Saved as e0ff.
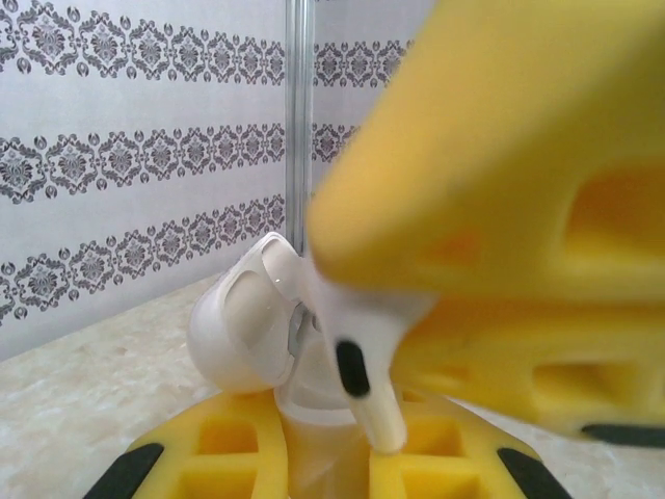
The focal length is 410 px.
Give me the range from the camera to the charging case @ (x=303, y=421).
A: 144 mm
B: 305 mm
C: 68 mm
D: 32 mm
C

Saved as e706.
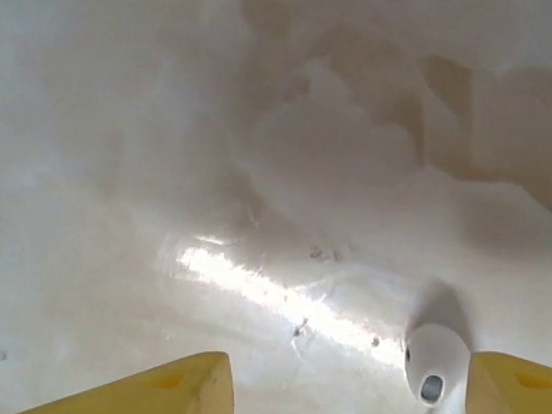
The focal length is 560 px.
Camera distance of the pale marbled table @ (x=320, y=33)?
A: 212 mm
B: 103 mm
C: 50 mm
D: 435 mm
B

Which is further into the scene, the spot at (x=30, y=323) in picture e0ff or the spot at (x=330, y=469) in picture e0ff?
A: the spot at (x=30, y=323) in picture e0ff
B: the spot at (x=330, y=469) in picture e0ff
A

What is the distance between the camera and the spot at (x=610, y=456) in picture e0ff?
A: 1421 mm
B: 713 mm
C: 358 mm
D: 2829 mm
C

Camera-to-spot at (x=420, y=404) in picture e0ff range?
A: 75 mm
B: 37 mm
A

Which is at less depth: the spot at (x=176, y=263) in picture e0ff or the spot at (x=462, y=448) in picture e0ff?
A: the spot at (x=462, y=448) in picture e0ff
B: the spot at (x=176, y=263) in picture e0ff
A

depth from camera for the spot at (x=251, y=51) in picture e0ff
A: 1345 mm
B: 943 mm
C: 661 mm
C

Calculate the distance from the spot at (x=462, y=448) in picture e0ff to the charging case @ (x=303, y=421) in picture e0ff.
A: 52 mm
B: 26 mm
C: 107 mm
B

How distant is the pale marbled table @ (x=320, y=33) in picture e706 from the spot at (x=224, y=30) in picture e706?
18 mm.

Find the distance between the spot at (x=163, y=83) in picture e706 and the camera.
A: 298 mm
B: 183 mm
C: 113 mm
C

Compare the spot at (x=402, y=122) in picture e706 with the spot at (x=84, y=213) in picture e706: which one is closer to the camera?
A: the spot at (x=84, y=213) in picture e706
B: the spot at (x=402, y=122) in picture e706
B

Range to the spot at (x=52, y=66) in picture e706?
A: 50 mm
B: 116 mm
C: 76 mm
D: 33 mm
B

